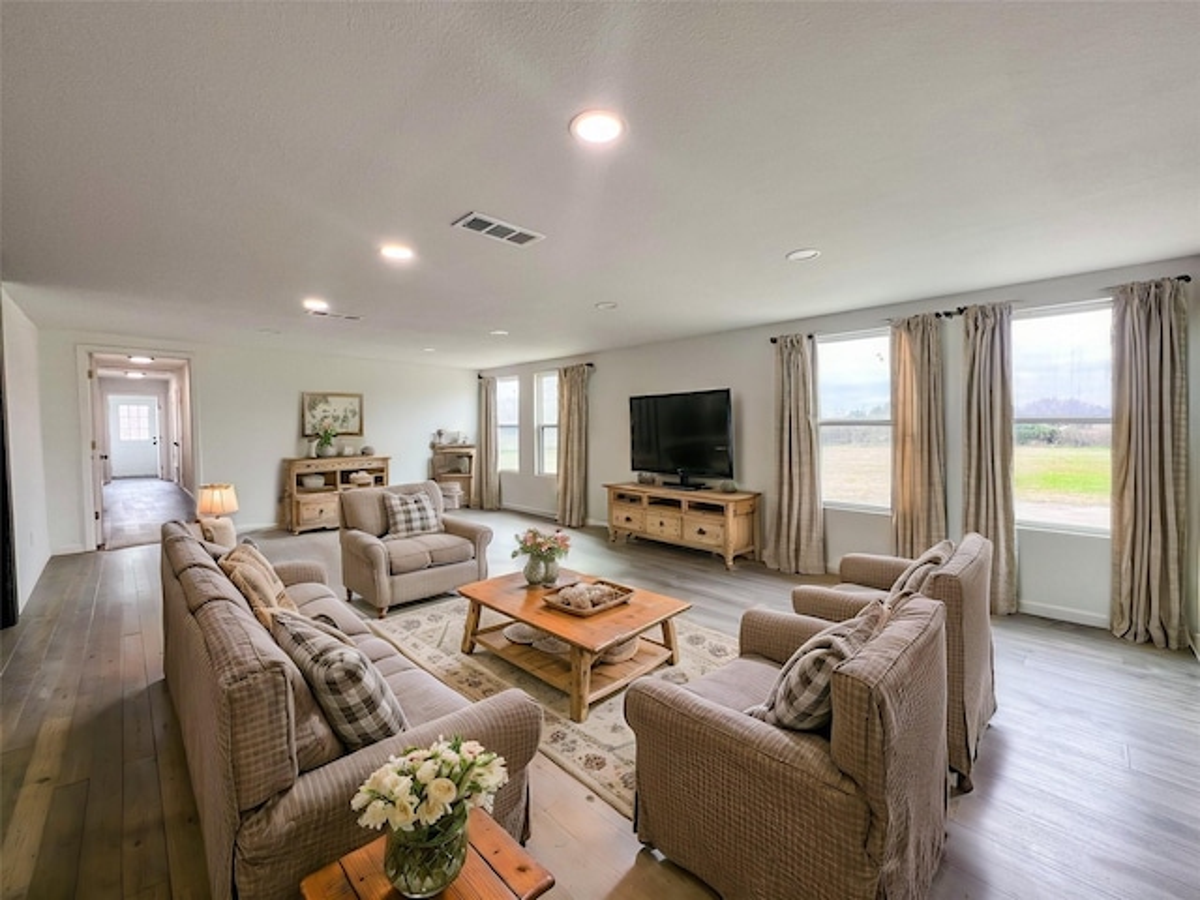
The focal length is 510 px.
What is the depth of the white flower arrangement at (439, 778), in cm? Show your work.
Edge pixels: (351, 805), (506, 763)
True size ≈ 31.0 cm
Size in the image = sqrt((506 - 351)^2 + (805 - 763)^2) = 161 px
Distance from the camera = focal length * true size / size in the image = 510 * 31.0 / 161 = 98.2 cm
